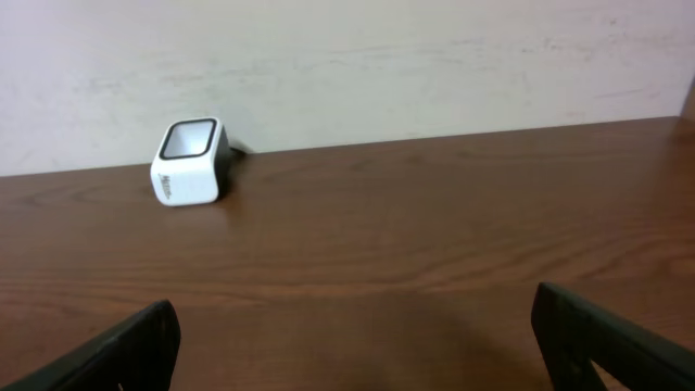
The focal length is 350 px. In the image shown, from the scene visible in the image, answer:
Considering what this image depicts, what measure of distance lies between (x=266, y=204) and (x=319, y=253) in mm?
132

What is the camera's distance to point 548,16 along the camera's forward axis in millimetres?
499

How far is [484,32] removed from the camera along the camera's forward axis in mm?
510

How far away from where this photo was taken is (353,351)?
0.883ft

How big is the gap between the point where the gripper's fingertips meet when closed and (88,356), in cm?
5.6

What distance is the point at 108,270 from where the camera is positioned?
1.252ft

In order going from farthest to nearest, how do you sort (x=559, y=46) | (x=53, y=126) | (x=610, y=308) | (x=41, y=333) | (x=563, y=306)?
(x=53, y=126) → (x=559, y=46) → (x=41, y=333) → (x=610, y=308) → (x=563, y=306)

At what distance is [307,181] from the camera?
51.0cm

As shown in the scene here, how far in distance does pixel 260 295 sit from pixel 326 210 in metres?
0.148

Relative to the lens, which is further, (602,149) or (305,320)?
(602,149)

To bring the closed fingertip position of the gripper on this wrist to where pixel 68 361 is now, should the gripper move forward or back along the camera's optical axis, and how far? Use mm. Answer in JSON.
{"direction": "back", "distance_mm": 30}

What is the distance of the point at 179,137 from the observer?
1.632 feet

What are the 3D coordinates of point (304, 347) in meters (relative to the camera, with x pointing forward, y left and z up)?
(0.277, 0.031, -0.121)

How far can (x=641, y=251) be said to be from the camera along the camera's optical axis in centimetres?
32.9

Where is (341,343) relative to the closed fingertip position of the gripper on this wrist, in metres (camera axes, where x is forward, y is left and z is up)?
(0.181, 0.002, -0.083)

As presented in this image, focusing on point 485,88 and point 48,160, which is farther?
point 48,160

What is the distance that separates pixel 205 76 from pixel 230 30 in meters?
0.082

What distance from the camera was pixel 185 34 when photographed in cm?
52.1

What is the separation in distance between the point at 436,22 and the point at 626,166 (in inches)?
12.74

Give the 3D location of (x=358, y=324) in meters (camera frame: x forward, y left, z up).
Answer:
(0.291, -0.012, -0.107)

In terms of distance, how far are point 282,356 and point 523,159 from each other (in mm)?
425

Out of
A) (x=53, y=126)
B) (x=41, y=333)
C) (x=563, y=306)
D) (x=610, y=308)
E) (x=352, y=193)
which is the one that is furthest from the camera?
(x=53, y=126)

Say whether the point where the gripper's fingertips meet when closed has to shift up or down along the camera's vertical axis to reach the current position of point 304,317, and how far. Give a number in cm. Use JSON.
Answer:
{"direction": "down", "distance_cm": 7.1}

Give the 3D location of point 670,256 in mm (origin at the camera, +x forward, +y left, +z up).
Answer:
(320, -299, -58)

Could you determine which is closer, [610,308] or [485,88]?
[610,308]

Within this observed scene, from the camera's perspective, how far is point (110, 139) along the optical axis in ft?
1.991

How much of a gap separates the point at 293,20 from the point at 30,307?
46.3cm
